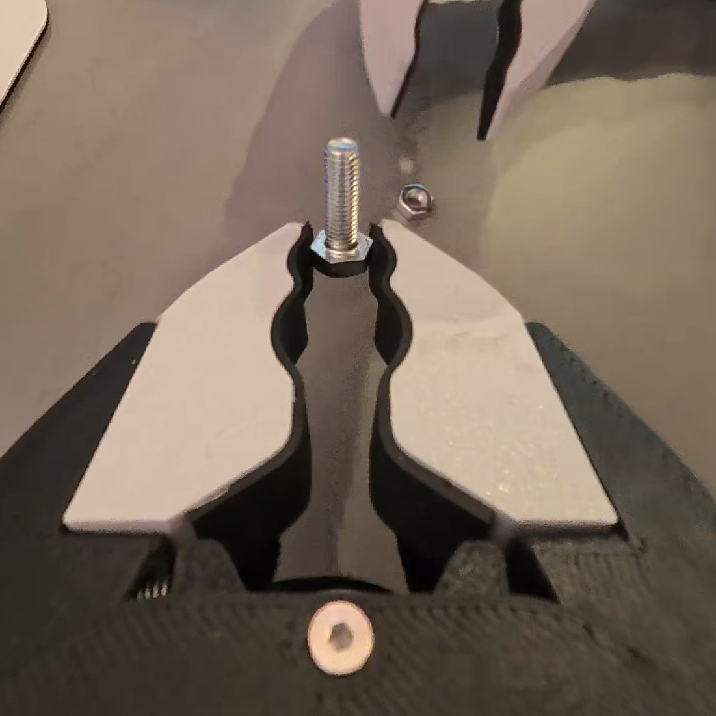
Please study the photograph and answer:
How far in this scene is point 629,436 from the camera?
77 mm

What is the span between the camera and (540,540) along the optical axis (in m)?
0.07

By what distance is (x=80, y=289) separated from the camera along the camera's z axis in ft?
0.58

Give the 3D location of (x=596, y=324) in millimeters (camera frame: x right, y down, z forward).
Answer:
(95, -17, 212)

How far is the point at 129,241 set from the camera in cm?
18.5

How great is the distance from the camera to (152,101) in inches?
8.03

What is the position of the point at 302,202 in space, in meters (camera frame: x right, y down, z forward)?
(-0.023, -0.065, 0.203)

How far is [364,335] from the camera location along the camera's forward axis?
192 millimetres

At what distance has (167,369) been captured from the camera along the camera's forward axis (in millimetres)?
84

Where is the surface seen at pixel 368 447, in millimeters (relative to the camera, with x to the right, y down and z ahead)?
(3, 27, 180)

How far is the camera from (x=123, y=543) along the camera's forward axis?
0.06 meters

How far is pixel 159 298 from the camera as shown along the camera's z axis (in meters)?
0.18
